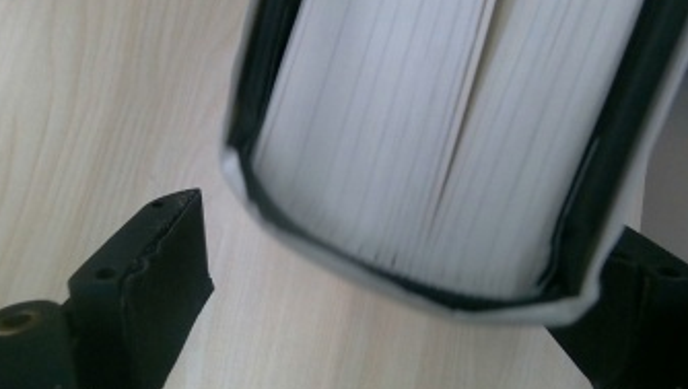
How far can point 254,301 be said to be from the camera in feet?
0.82

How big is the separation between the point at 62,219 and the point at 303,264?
5.67 inches

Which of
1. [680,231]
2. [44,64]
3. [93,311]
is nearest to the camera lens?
[93,311]

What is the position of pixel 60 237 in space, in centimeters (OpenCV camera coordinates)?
(-16.5, 2.5, 25.1)

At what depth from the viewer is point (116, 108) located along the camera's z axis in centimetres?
26.5

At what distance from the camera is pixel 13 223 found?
251 millimetres

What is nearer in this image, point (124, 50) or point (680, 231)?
point (124, 50)

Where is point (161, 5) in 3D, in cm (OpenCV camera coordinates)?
(-11.7, -12.1, 27.7)

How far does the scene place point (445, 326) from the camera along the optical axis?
251 mm

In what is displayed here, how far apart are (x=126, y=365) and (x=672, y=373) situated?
0.08 meters

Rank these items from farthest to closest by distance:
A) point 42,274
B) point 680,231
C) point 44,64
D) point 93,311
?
point 680,231 → point 44,64 → point 42,274 → point 93,311

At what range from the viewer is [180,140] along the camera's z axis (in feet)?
0.86

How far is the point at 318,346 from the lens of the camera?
0.810 ft

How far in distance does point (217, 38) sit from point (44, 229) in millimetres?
154

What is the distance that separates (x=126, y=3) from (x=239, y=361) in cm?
23.2

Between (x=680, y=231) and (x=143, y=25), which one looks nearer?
(x=143, y=25)

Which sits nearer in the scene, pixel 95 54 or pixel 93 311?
pixel 93 311

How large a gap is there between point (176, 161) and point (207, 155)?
19mm

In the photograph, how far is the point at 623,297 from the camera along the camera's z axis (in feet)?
0.22

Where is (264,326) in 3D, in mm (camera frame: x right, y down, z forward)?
(-45, 73, 248)

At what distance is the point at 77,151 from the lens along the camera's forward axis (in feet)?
0.85

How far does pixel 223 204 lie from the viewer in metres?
0.26

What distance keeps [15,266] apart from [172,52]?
0.16m
